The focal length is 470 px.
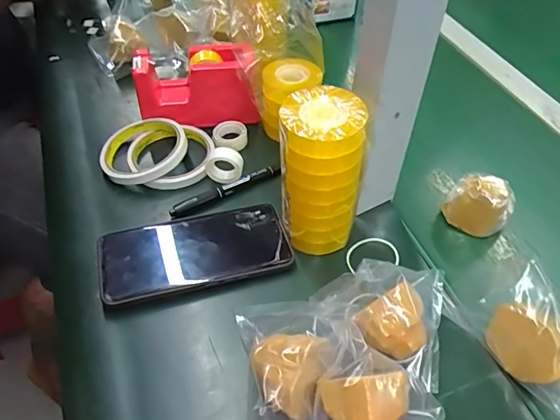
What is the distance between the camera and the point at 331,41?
730 millimetres

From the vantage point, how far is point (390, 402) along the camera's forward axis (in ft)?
1.007

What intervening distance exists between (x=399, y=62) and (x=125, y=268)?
264mm

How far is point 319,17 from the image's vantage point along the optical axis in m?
0.675

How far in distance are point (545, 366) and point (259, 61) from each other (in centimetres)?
36.6

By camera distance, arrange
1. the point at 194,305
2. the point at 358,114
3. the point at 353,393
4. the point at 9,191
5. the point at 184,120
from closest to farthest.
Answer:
the point at 353,393 → the point at 358,114 → the point at 194,305 → the point at 184,120 → the point at 9,191

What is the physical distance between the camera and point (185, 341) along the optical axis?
0.369 metres

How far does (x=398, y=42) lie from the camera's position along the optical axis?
0.310 m

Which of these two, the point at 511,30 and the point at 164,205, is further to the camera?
the point at 511,30

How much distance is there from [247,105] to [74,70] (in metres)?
0.236

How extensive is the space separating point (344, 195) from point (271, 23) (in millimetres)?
163

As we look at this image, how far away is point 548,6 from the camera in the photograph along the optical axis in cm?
70.9

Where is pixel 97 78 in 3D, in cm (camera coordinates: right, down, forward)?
(-21.9, -15.7, 56.7)

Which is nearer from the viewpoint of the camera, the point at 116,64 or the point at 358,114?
the point at 358,114

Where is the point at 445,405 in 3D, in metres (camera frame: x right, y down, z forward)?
(0.120, 0.141, 0.342)

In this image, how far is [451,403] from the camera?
1.127 feet

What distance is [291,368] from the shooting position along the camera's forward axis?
0.982ft

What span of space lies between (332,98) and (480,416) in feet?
0.833

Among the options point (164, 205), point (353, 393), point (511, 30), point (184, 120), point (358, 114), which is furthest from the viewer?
point (511, 30)

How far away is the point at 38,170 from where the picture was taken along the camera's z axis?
2.150ft

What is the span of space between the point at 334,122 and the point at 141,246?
19.3cm

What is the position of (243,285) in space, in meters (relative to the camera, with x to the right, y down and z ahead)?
(-0.031, 0.065, 0.408)

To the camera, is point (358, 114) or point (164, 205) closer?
point (358, 114)
